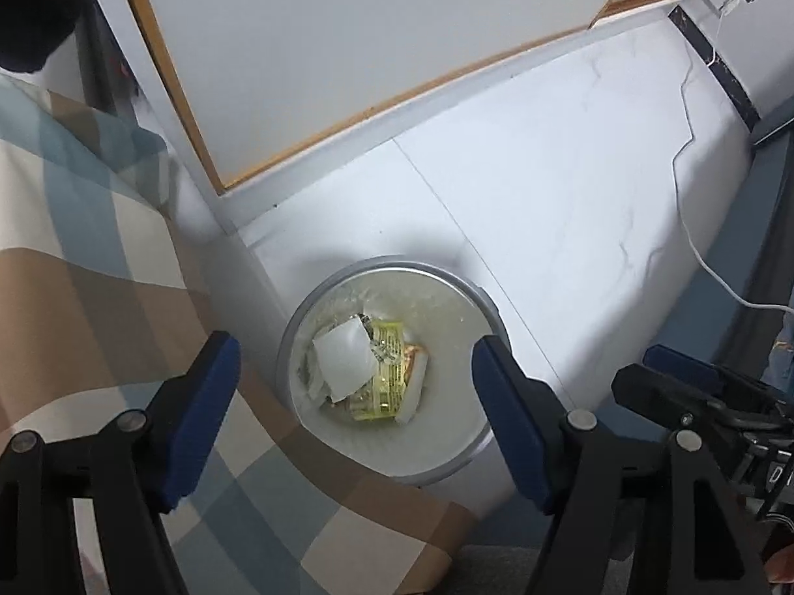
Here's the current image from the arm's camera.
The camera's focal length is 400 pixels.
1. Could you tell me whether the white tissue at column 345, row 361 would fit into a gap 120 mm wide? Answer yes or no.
yes
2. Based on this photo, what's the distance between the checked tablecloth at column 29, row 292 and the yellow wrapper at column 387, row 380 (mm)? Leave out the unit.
422
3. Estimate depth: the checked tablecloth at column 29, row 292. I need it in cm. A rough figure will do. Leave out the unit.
11
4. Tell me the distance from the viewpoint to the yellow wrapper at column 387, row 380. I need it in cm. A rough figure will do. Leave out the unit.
47
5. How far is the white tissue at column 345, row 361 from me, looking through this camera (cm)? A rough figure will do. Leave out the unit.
46
